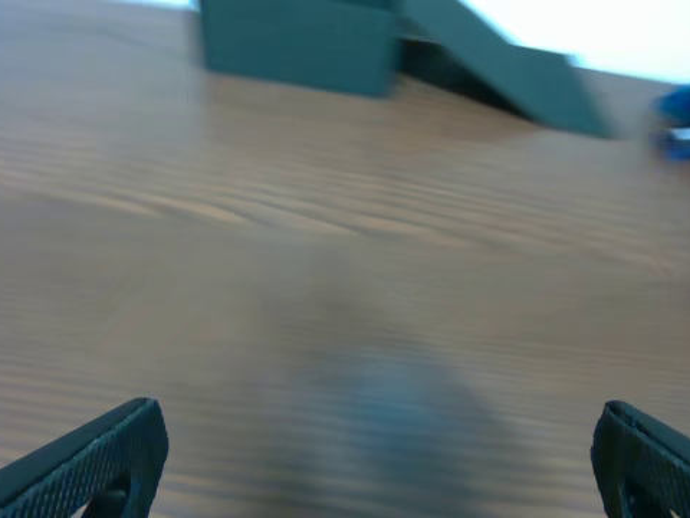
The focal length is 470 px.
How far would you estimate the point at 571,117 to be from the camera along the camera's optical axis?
0.47m

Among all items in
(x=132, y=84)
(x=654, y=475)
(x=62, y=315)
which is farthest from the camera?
(x=132, y=84)

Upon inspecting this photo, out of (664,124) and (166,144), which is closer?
(166,144)

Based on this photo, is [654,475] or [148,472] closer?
[654,475]

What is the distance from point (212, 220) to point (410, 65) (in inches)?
12.37

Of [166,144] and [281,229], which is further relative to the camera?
[166,144]

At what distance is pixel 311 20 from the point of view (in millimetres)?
405

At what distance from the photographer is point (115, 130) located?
1.217ft

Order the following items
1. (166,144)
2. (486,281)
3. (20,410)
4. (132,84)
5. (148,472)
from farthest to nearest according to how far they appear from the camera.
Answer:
(132,84) > (166,144) > (486,281) > (20,410) > (148,472)

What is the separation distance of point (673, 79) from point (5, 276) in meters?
0.75

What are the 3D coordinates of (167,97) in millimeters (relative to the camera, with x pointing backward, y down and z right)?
(-412, -139, -152)

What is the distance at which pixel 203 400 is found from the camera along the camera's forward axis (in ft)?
0.76

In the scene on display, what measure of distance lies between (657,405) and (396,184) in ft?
0.74

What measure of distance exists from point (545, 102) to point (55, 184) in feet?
1.48

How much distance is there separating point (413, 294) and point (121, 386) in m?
0.17

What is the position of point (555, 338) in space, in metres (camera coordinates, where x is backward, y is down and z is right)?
(-0.277, 0.049, 0.129)

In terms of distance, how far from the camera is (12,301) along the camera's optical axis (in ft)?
0.85

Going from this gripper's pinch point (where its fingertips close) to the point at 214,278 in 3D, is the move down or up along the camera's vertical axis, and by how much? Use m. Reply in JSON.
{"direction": "up", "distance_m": 0.022}

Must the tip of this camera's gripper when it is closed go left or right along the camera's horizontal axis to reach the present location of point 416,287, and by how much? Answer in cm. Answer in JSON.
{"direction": "right", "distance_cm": 4.0}

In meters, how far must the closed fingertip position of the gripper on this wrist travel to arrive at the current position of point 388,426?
0.15

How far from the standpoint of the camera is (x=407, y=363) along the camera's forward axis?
256mm

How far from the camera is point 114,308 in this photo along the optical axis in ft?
0.86

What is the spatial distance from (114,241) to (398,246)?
0.18 metres

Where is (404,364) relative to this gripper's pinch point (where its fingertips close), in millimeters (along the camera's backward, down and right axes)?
(-160, 24, 28)

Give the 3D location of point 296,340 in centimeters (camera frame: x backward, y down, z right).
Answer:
(-26.0, 4.5, -2.6)

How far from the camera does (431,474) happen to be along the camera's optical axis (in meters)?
0.22

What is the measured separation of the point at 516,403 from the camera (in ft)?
0.80
